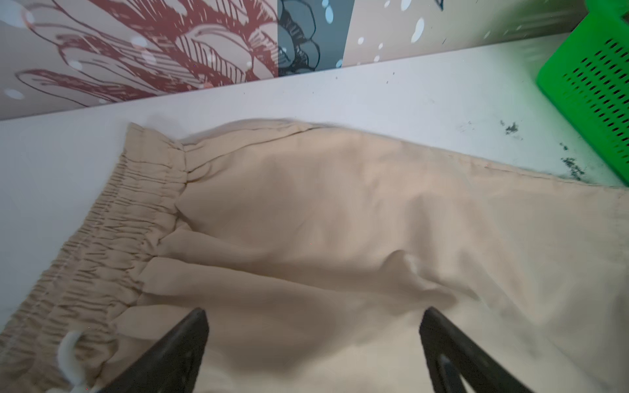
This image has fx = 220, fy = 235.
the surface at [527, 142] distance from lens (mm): 289
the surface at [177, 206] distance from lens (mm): 180
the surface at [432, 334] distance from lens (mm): 87
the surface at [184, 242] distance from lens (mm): 167
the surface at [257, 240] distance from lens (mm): 184
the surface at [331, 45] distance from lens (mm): 267
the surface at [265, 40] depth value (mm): 233
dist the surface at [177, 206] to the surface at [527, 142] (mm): 412
